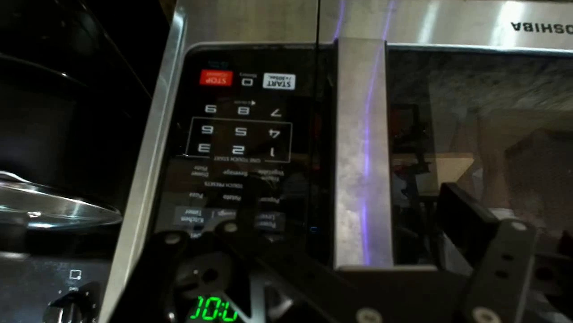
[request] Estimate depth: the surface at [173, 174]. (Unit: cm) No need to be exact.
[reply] The camera is 18 centimeters from the surface at [173, 174].
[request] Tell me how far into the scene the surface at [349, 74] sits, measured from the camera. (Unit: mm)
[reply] About 165 millimeters from the camera.
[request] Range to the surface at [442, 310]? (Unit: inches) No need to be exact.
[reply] Around 3 inches.
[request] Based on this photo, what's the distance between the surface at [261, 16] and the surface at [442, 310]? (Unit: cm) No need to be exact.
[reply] Roughly 20 centimeters.
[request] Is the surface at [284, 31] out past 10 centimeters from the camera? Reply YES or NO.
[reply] YES
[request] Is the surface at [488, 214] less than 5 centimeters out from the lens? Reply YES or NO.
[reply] NO
